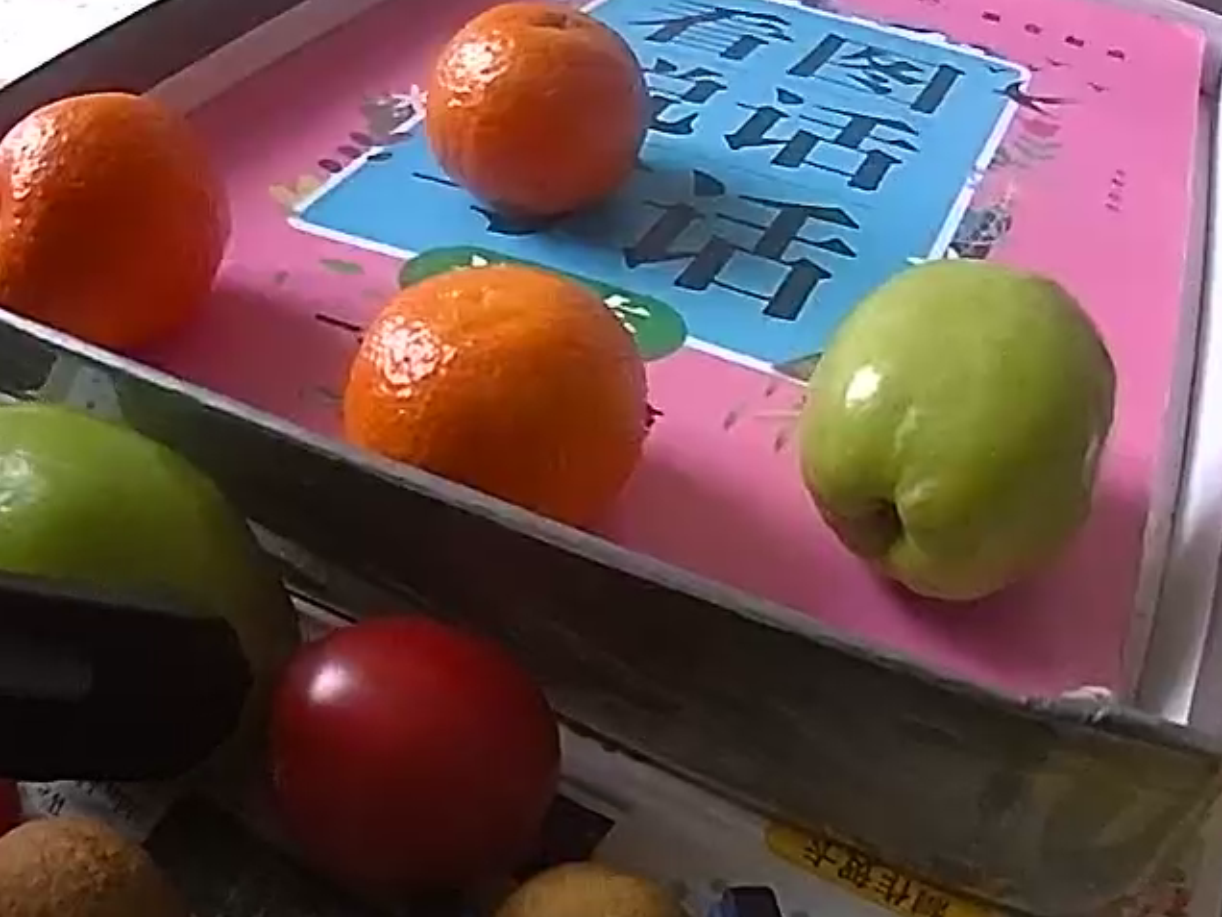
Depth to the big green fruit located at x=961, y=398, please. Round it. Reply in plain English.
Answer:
Maybe 0.13 metres.
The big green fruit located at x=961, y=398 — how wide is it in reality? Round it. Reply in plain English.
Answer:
The big green fruit located at x=961, y=398: about 0.04 metres.
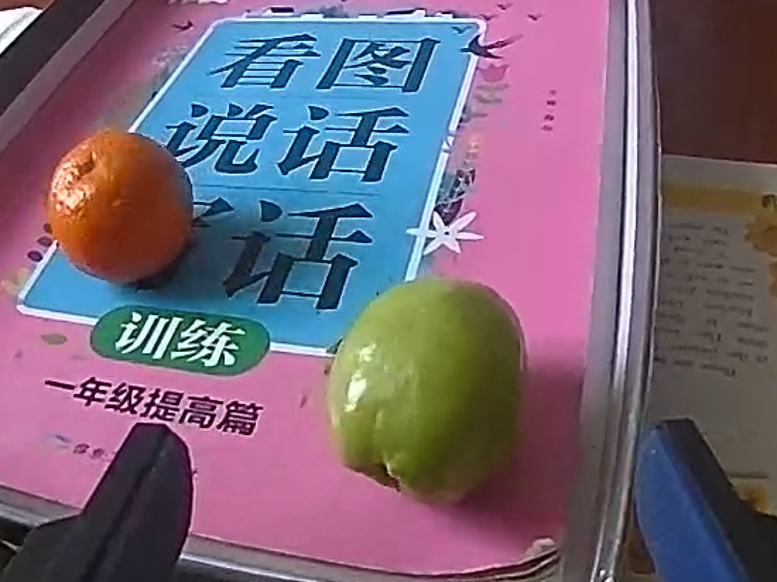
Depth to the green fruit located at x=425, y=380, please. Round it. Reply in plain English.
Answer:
Maybe 0.16 metres.
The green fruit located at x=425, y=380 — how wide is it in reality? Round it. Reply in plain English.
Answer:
The green fruit located at x=425, y=380: about 0.04 metres.
